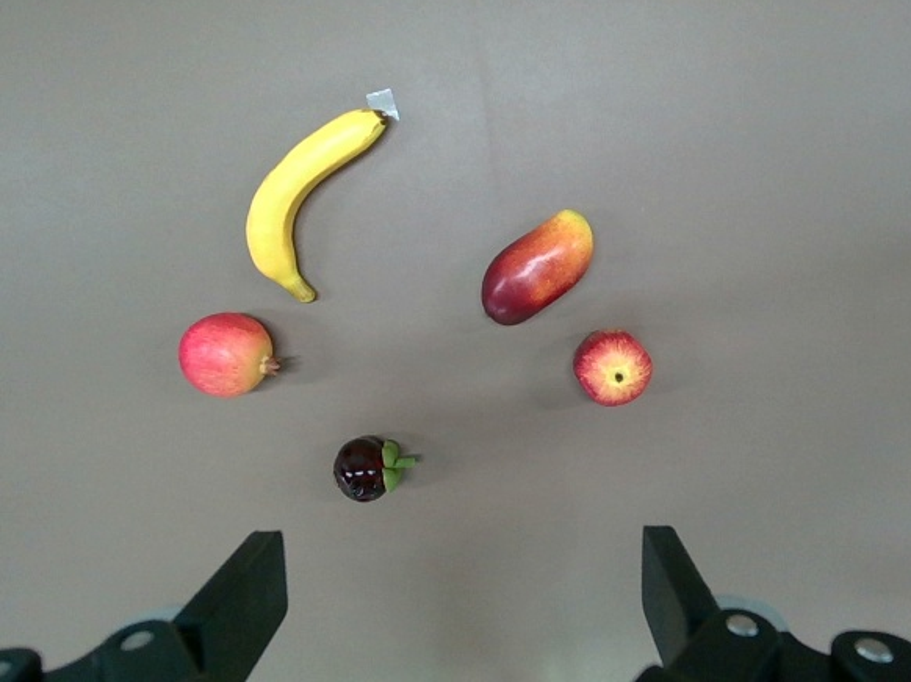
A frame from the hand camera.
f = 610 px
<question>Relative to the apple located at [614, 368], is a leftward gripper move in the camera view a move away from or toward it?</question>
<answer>away from</answer>
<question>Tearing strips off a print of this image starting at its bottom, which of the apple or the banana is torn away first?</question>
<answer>the apple</answer>
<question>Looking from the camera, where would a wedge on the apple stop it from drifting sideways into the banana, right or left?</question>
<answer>left</answer>
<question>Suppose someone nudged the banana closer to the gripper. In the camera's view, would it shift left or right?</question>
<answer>right</answer>
